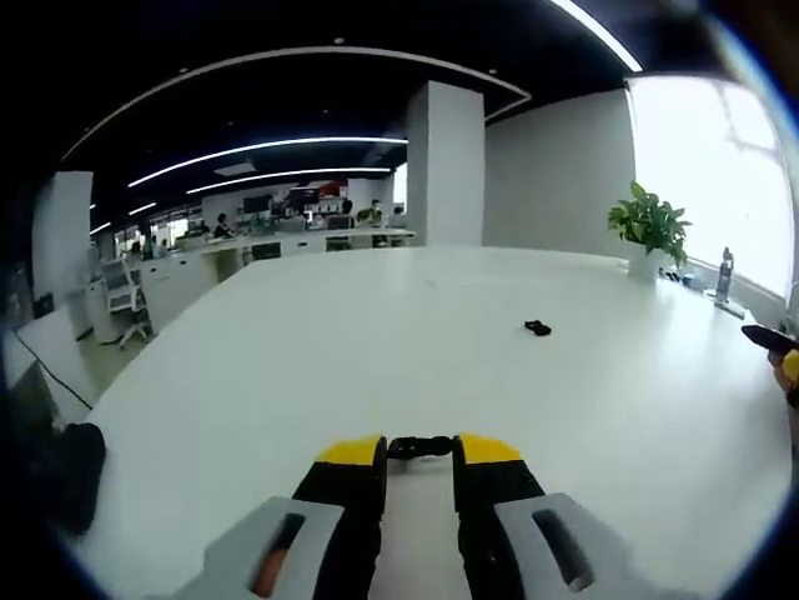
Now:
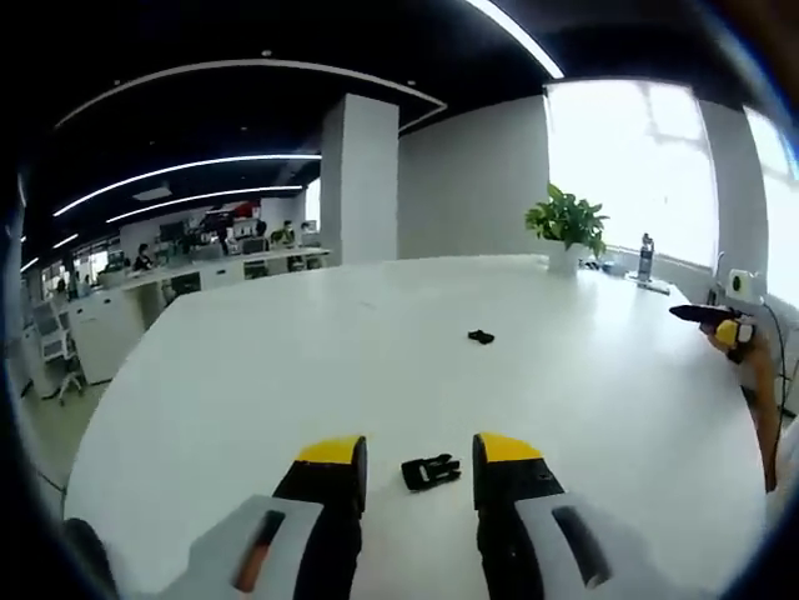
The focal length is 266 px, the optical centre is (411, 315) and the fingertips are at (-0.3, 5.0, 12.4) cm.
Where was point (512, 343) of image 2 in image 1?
[570, 340]
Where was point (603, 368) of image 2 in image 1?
[664, 386]
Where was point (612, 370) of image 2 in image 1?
[673, 391]
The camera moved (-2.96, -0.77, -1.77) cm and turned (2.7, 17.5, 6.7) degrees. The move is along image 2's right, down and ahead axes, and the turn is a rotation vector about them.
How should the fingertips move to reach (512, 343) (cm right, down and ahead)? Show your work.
Match in image 1: (570, 340)
Lens distortion: too large to triangulate
Depth ≈ 30.5 cm
Right of the camera ≈ 12.2 cm
Down from the camera ≈ 3.3 cm
From the fingertips = (right, down, depth) − fingertips = (12.2, 3.3, 30.5) − (-0.3, 5.0, 12.4) = (12.5, -1.7, 18.1) cm
Would the fingertips close on that exact spot? no
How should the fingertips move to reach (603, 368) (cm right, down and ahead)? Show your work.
Match in image 1: (664, 386)
Lens distortion: too large to triangulate
Depth ≈ 23.0 cm
Right of the camera ≈ 20.9 cm
Down from the camera ≈ 5.7 cm
From the fingertips = (right, down, depth) − fingertips = (20.9, 5.7, 23.0) − (-0.3, 5.0, 12.4) = (21.2, 0.7, 10.6) cm
Would the fingertips close on that exact spot? no
